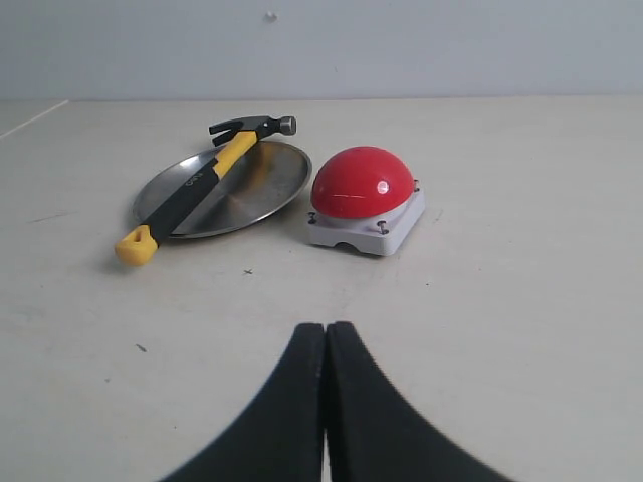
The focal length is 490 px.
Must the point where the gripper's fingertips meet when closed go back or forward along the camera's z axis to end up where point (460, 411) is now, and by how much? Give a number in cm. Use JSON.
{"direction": "forward", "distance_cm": 17.7}

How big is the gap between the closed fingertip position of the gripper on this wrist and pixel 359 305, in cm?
26.7

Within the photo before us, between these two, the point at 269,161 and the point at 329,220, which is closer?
the point at 329,220

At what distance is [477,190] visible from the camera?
1.597 feet

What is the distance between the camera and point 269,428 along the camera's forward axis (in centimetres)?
7.4

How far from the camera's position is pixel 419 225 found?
455 mm

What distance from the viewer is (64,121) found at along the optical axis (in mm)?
912

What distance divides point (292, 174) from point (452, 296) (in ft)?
0.86

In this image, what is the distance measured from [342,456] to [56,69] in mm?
1093

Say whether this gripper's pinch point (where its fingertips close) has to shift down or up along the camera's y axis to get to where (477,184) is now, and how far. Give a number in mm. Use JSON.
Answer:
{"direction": "up", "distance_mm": 72}

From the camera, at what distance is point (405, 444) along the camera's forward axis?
6.9 centimetres

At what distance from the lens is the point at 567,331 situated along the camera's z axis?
330 millimetres

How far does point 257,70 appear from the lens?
0.80 metres

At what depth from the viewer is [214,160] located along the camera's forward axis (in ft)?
1.80

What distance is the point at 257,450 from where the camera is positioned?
0.07 m

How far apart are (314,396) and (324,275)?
1.108ft

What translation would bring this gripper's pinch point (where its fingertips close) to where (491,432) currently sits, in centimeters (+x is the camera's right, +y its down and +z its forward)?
(9.6, 8.5, 16.3)

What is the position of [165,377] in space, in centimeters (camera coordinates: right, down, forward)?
(-11.2, 11.2, 36.1)

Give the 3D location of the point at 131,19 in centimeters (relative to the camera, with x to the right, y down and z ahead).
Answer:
(-31.7, -34.1, 83.8)

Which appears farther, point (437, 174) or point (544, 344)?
point (437, 174)

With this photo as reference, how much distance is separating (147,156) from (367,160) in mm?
408

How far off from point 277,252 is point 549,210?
0.24 m

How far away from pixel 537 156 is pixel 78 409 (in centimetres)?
47.3

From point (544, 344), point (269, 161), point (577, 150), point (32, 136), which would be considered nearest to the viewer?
point (544, 344)

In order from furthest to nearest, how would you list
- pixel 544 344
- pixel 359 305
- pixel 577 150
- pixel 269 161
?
1. pixel 269 161
2. pixel 577 150
3. pixel 359 305
4. pixel 544 344

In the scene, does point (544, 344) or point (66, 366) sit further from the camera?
point (66, 366)

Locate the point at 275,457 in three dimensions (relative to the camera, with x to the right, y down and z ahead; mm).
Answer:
(-6, 31, 65)
